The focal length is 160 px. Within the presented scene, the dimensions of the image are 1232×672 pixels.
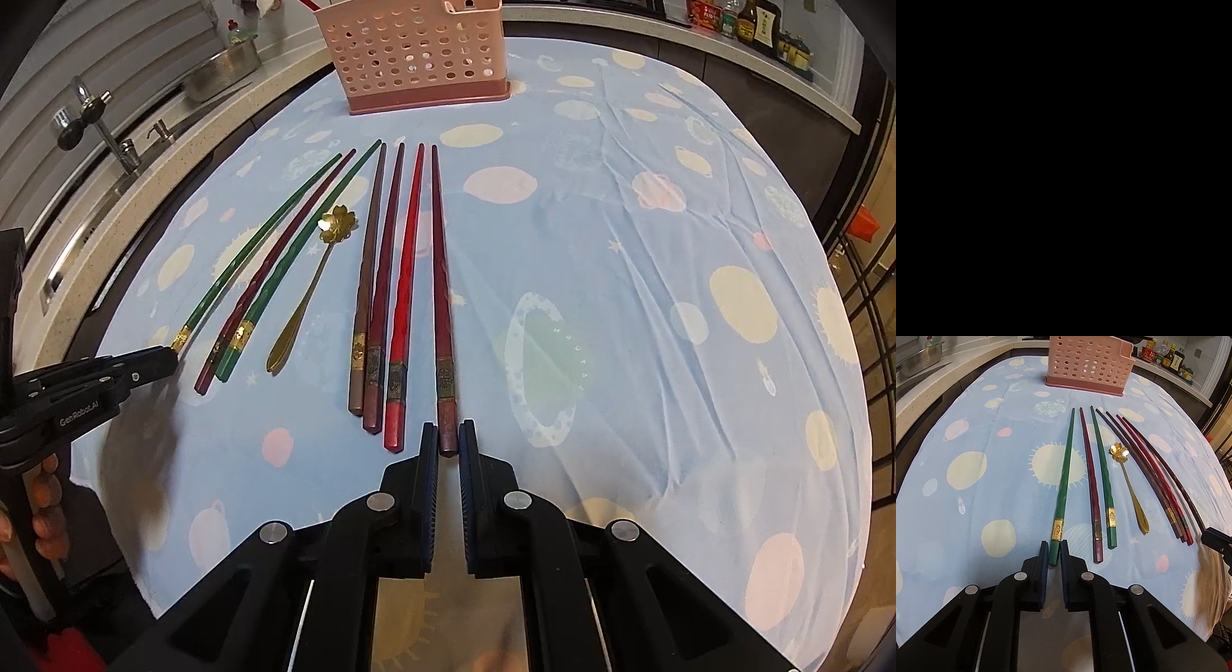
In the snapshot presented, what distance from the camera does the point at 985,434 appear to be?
0.605ft

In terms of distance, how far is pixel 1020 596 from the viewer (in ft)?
0.22

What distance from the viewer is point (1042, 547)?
0.370ft

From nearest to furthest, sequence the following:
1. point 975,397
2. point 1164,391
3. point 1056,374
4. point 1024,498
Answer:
point 1024,498 → point 975,397 → point 1056,374 → point 1164,391

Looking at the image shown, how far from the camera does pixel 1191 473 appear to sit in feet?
0.71

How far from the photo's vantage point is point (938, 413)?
22.4 centimetres

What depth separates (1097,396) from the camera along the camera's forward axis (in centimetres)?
27.6

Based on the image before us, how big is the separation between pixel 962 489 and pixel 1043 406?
182 mm

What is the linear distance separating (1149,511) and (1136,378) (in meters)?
0.54

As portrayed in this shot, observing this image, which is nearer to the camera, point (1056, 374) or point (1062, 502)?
point (1062, 502)

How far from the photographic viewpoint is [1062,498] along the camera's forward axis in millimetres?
157

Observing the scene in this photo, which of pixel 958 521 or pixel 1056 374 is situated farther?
pixel 1056 374

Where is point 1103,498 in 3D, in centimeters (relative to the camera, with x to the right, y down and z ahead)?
(4.2, -0.6, 16.5)

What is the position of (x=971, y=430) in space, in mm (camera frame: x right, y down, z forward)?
(-131, -106, 186)

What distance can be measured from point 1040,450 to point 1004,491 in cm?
6.6

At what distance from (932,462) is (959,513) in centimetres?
9.9

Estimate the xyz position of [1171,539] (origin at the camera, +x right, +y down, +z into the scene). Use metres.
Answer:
(0.125, 0.041, 0.154)

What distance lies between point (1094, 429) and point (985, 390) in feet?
0.82

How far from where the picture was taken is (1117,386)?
0.928 feet

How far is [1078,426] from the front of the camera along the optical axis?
0.21 m

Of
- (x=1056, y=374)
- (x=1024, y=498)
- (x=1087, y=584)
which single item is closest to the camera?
(x=1087, y=584)

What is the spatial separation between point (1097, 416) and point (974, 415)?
20.3 centimetres

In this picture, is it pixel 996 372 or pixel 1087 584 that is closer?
pixel 1087 584
